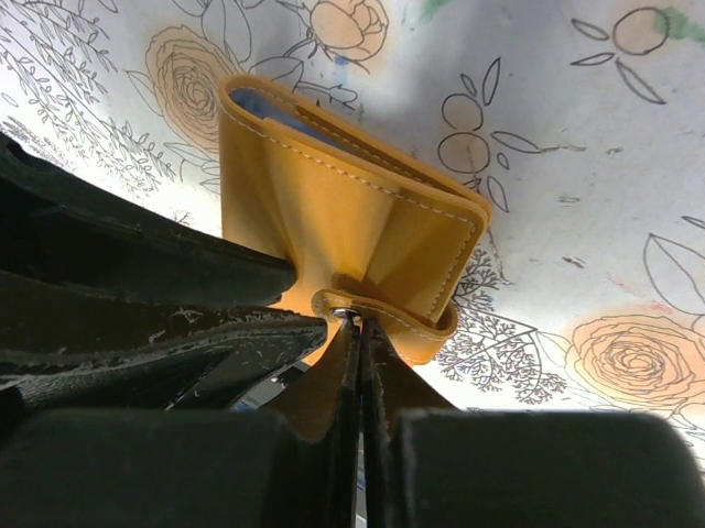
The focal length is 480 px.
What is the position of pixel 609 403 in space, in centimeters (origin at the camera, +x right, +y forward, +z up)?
(8.0, 14.5, -4.3)

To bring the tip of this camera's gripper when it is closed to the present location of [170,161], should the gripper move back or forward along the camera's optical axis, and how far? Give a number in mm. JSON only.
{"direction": "forward", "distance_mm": 20}

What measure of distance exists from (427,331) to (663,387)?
68mm

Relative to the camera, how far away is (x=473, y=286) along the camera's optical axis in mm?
140

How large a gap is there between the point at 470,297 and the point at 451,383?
0.05 m

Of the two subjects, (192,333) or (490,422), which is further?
(192,333)

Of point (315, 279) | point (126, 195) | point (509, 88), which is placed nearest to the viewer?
point (509, 88)

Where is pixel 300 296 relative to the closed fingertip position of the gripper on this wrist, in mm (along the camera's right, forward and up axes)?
(-20, 7, 9)

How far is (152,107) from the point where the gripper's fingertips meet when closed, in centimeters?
9.8

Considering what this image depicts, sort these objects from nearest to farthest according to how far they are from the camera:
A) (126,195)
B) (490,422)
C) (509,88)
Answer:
(490,422) → (509,88) → (126,195)

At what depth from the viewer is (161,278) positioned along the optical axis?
0.410ft

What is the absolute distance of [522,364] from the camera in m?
0.15

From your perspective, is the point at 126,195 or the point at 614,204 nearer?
the point at 614,204

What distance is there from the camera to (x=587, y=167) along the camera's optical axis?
0.330 ft

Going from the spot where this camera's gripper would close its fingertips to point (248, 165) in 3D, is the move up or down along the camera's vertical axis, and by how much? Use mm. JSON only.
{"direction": "up", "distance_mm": 46}

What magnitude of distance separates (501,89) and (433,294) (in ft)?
0.17

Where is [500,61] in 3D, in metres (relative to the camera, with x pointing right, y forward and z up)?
(0.030, 0.095, 0.041)

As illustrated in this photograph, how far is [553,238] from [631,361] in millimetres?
46

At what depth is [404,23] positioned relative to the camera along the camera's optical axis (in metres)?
0.10

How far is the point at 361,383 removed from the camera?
0.314 ft

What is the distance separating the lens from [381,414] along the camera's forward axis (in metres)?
0.08

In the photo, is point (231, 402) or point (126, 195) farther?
point (126, 195)

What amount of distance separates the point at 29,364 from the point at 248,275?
73 millimetres

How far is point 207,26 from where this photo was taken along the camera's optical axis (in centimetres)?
12.4

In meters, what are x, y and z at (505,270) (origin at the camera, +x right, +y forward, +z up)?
(0.042, 0.130, -0.002)

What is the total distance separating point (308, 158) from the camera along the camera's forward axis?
11.6 cm

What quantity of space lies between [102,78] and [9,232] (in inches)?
3.24
